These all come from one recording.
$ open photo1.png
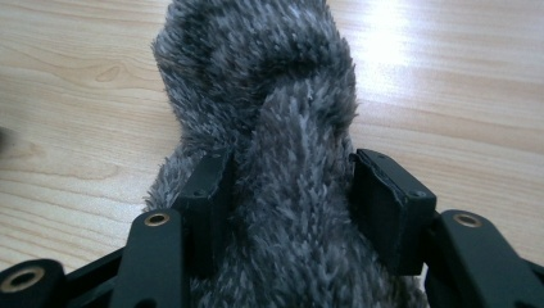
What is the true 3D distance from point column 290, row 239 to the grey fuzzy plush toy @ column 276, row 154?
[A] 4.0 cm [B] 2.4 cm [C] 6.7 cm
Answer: B
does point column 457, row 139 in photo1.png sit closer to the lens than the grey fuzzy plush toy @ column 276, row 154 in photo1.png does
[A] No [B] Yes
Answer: A
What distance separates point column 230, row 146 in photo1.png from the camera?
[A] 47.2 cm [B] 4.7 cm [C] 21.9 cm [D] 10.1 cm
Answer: D
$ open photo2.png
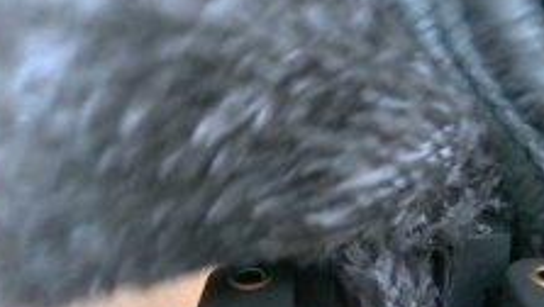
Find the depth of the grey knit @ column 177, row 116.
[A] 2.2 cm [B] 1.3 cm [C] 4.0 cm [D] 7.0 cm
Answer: D
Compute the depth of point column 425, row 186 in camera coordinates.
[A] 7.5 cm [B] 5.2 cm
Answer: A
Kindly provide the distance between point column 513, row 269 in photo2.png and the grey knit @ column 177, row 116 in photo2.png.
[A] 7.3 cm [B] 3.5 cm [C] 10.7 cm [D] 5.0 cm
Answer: D
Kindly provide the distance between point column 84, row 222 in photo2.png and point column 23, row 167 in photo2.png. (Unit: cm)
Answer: 1.0 cm.
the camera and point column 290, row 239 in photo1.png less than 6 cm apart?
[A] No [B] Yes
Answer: A
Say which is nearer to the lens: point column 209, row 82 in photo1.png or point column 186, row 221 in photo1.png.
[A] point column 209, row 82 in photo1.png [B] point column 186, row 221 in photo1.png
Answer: B
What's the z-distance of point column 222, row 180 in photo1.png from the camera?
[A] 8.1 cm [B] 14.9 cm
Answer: A
